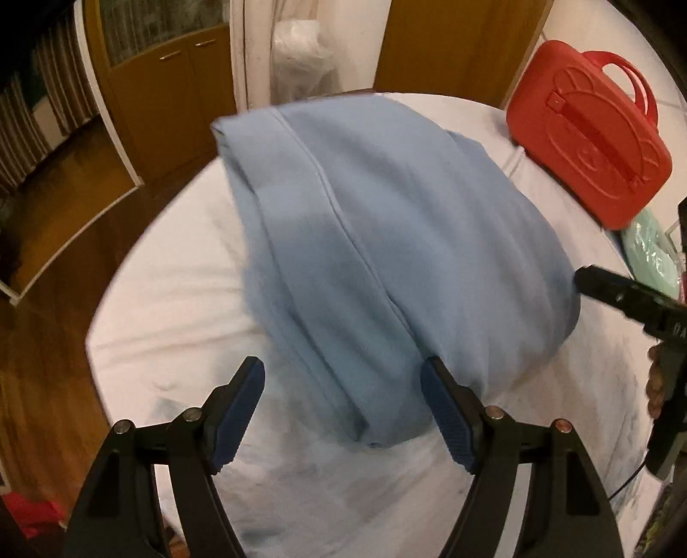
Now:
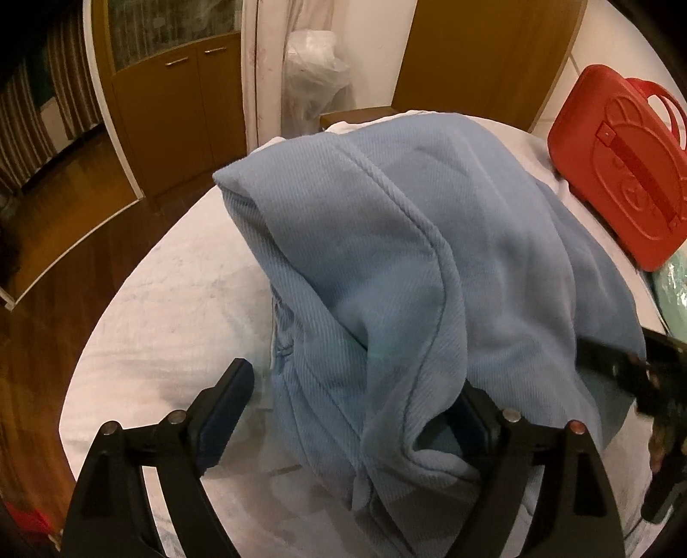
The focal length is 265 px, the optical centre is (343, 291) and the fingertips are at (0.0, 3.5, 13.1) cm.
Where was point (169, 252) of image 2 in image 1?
[169, 233]
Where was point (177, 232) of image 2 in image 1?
[174, 212]
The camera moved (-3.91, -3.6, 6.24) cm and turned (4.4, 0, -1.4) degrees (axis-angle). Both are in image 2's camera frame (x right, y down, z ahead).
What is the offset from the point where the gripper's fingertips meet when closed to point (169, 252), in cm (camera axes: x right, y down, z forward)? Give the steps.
In image 1: (169, 233)
Lens distortion: too large to triangulate
Depth ≈ 18.6 cm
Right of the camera ≈ -14.6 cm
Down from the camera ≈ -3.3 cm
Offset = (right, down, depth) - fingertips = (-14.6, -3.3, 18.6) - (0.0, 3.5, 13.1) = (-14.6, -6.8, 5.5) cm
Between the fingers? no
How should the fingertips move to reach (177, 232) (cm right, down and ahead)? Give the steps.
In image 1: (174, 212)
Lens distortion: too large to triangulate
Depth ≈ 19.4 cm
Right of the camera ≈ -14.5 cm
Down from the camera ≈ -5.2 cm
Offset = (right, down, depth) - fingertips = (-14.5, -5.2, 19.4) - (0.0, 3.5, 13.1) = (-14.5, -8.7, 6.3) cm
Between the fingers? no
